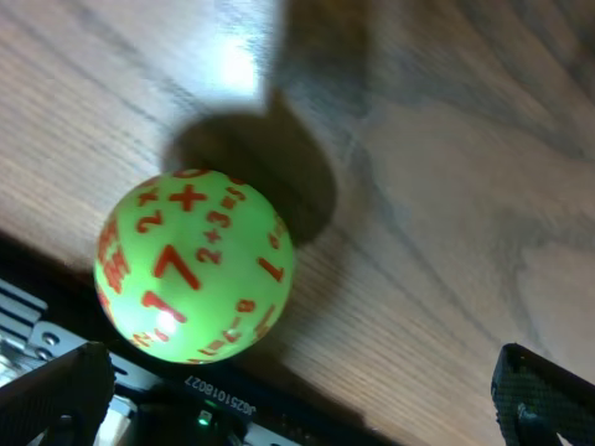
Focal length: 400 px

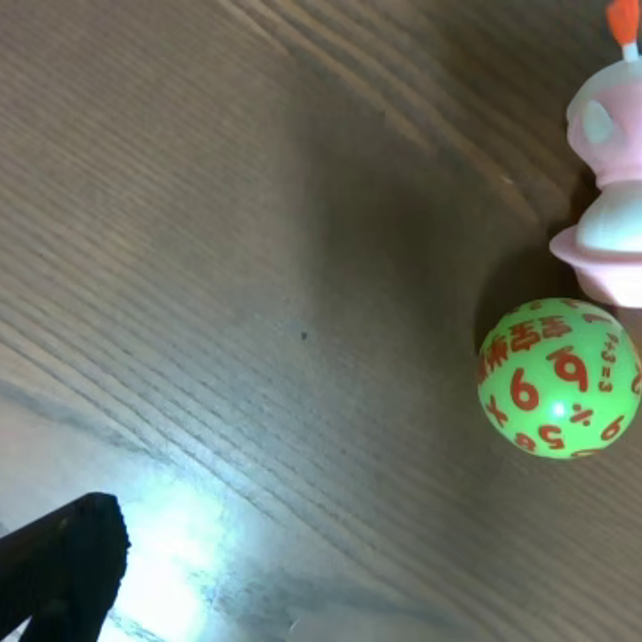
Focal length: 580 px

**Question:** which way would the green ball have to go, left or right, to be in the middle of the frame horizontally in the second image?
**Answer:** left

